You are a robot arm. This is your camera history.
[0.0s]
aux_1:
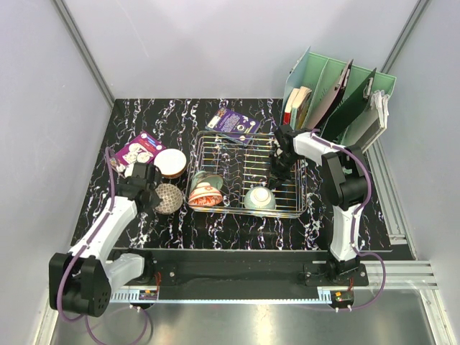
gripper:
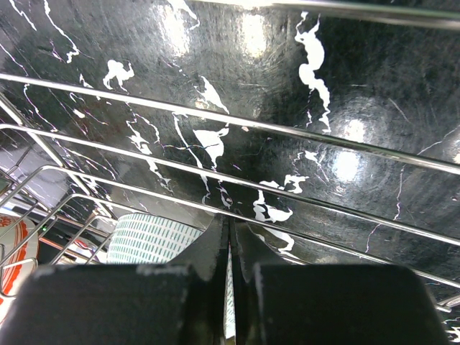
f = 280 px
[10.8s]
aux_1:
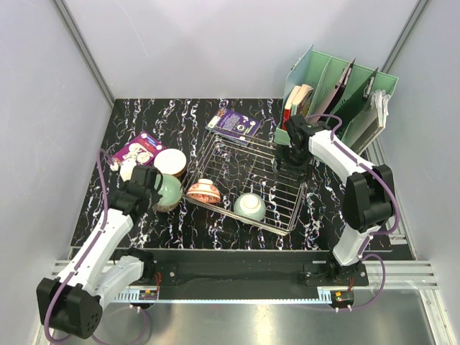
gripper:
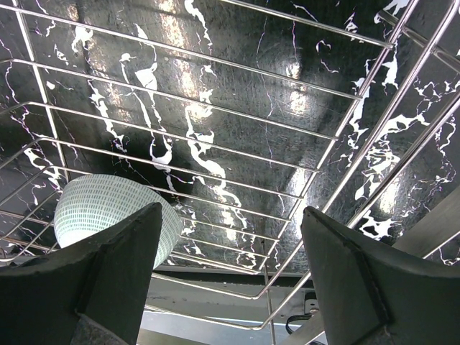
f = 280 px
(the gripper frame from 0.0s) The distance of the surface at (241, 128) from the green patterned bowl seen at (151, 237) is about nine centimetres.
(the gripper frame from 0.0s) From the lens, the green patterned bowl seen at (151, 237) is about sixteen centimetres away.
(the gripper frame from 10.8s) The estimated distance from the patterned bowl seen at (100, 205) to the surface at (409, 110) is twenty-three centimetres.
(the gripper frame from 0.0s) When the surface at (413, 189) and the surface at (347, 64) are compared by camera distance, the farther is the surface at (413, 189).
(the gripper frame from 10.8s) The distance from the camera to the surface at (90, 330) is eight centimetres.
